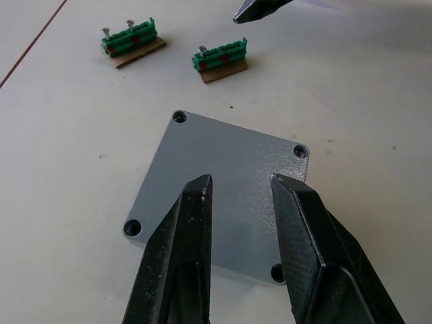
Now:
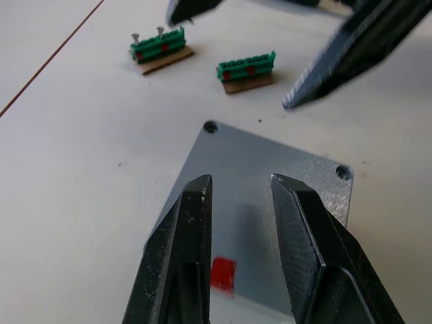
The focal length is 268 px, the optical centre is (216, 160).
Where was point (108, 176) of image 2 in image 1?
[89, 169]
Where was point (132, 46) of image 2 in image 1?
[104, 40]
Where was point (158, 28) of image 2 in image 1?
[129, 21]
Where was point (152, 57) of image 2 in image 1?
[125, 50]
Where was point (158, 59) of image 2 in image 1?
[130, 52]
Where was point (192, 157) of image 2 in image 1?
[163, 147]
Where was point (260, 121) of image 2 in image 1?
[231, 107]
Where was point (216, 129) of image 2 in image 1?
[185, 118]
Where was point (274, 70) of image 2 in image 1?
[247, 56]
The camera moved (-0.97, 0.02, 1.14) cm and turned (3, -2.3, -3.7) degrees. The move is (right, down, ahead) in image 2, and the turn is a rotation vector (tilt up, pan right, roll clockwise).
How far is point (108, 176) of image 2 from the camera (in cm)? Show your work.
Same point in image 1: (89, 169)
Lens distortion: small
Corrected for the turn = (89, 169) rotated by (-3, 2.3, 3.7) degrees = (101, 175)
Disparity in x = 101 - 108 = -7 px, too small to triangulate
Depth by eye ≈ 17.8 cm
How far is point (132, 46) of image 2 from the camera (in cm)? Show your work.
Same point in image 1: (104, 40)
Lens distortion: small
Corrected for the turn = (104, 40) rotated by (-3, 2.3, 3.7) degrees = (126, 52)
Disparity in x = 126 - 132 = -6 px, too small to triangulate
Depth by eye ≈ 21.6 cm
